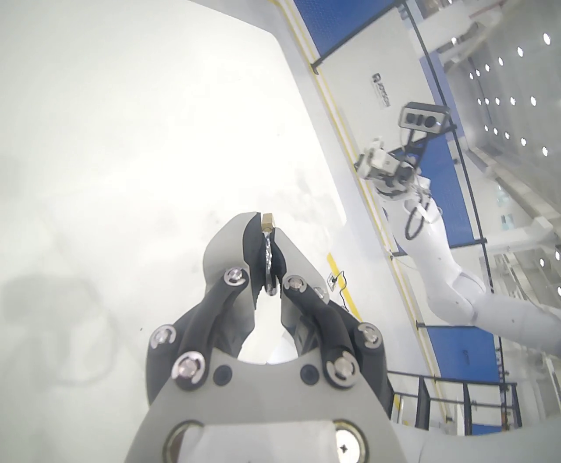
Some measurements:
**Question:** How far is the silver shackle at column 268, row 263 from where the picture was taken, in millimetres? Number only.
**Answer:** 116

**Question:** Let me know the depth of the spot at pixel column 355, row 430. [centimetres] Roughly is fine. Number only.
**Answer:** 5

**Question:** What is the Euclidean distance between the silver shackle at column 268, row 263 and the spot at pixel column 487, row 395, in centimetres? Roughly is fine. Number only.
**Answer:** 530

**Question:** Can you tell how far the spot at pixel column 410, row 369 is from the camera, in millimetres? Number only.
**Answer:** 2842

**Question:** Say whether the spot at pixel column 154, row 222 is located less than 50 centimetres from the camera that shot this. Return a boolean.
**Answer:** True

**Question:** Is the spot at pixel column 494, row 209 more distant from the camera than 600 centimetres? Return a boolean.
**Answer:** False

